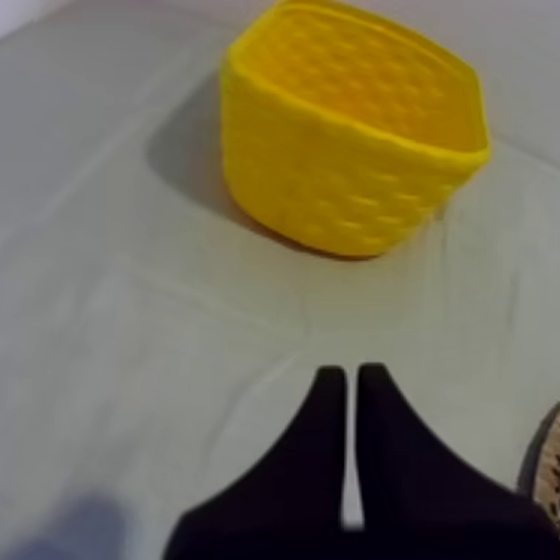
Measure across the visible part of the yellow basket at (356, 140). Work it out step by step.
Real span ~ 17.4 cm
Edges: (224, 71), (455, 187)
Apparent span = sqrt((455 - 224)**2 + (187 - 71)**2) = 258 px
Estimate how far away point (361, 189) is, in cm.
37.8
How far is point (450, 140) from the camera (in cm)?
46.3
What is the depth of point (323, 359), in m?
0.37
